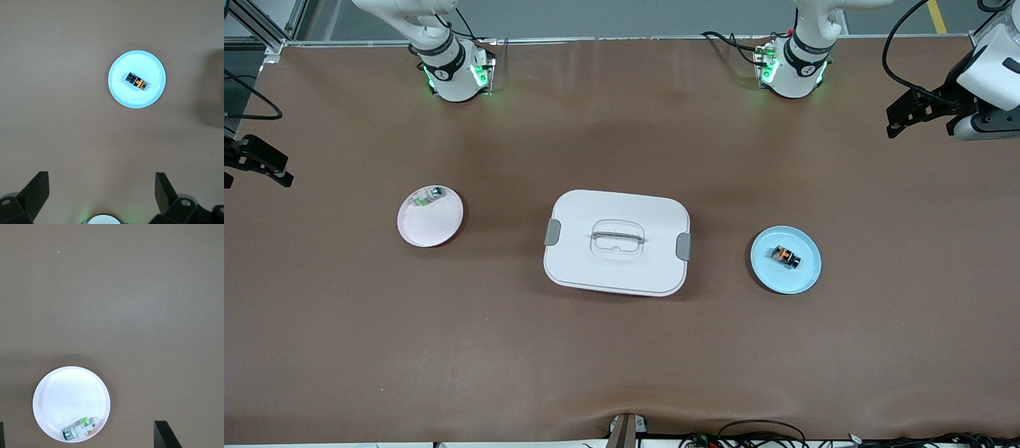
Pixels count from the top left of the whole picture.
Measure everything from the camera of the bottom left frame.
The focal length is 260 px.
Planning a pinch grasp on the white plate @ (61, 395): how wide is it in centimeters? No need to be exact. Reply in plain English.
Approximately 19 centimeters.
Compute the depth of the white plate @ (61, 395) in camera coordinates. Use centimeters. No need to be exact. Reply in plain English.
Roughly 62 centimeters from the viewpoint.
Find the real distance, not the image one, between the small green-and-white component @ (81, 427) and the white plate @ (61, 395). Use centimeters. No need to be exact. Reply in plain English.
They're about 9 centimeters apart.
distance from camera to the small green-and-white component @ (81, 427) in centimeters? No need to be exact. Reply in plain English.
60 centimeters.
